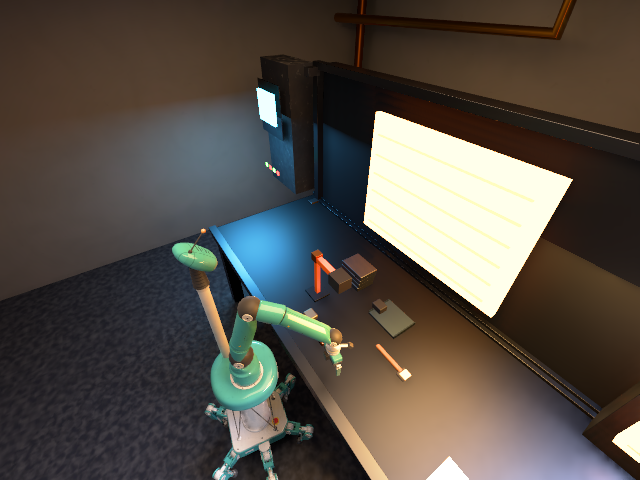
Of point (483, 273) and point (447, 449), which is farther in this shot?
point (483, 273)

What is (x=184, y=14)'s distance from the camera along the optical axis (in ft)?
8.914

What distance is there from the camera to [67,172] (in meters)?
2.842

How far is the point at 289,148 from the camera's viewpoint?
9.163 ft

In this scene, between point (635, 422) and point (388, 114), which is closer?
point (635, 422)

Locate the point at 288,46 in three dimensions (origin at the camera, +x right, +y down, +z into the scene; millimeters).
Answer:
(-350, -2149, 3362)

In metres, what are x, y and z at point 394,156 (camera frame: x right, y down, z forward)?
(0.463, -0.519, 1.881)

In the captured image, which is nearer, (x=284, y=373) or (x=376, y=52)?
(x=284, y=373)

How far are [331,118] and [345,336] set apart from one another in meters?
1.639

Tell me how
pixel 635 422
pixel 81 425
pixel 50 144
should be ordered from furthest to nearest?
pixel 50 144, pixel 81 425, pixel 635 422

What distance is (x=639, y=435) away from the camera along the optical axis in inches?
44.73

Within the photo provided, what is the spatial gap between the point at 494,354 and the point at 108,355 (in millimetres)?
2968

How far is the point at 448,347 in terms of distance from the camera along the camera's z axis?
1714 mm

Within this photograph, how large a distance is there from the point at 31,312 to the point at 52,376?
91.3 centimetres

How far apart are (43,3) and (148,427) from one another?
10.488 feet

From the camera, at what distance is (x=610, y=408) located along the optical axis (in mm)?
1304

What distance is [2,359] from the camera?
258.6 centimetres

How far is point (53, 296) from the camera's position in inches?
123.16

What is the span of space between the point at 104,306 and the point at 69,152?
4.903ft

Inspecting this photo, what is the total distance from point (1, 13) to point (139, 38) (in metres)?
0.856

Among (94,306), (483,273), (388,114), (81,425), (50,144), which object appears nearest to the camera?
(483,273)

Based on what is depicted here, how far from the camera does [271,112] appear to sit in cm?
259.4

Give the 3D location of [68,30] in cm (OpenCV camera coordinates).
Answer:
(-197.2, -164.3, 237.4)
